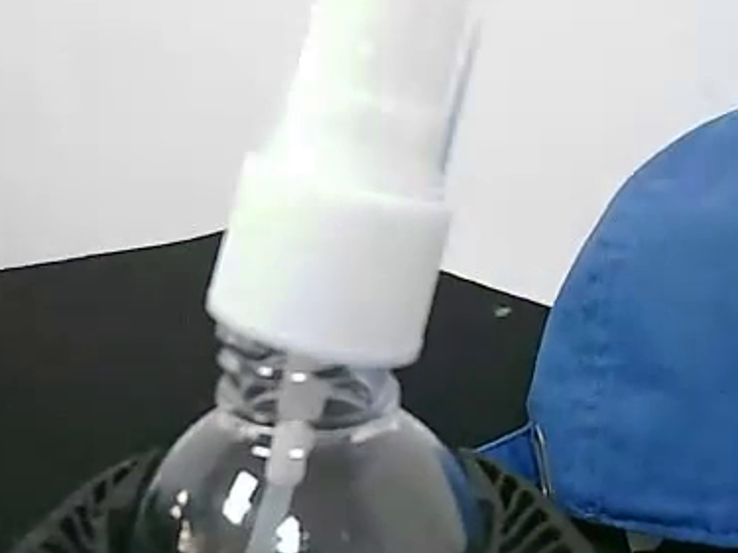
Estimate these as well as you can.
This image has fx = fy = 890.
Between the surface at (640,40) and the surface at (111,65), the one closer to the camera is the surface at (640,40).
The real-world distance between the surface at (735,485) and the surface at (563,481) is approximately 0.047 metres.
The distance between the lens and the surface at (563,481) is 0.257 metres.
The camera sees the surface at (569,182) at a depth of 0.483 metres.
Relative to the camera, the surface at (735,485) sits at a depth of 0.227 metres.
In the real scene, the surface at (640,40) and the surface at (111,65) are separated by 0.402 metres, point to point.
The distance from the camera to the surface at (40,457) comes out to 0.248 metres.
